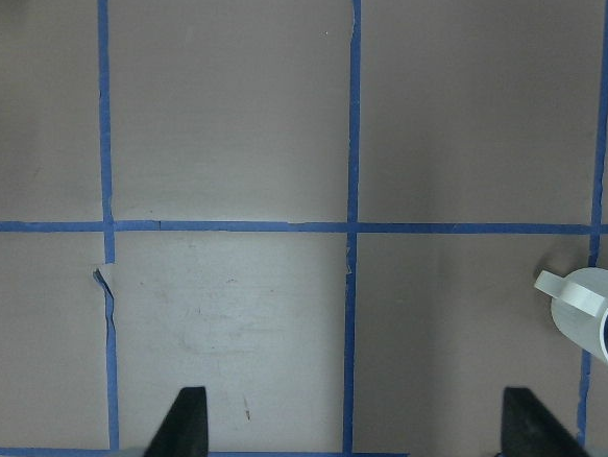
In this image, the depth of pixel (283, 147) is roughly 47.2 cm.
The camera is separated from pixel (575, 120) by 46.3 cm.
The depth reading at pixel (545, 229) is 47.3 cm.
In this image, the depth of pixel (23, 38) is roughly 46.7 cm.
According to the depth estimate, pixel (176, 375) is 49.9 cm from the camera.
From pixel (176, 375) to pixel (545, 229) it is 39.9 cm.
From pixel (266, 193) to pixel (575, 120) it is 30.8 cm.
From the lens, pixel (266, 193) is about 47.7 cm away.
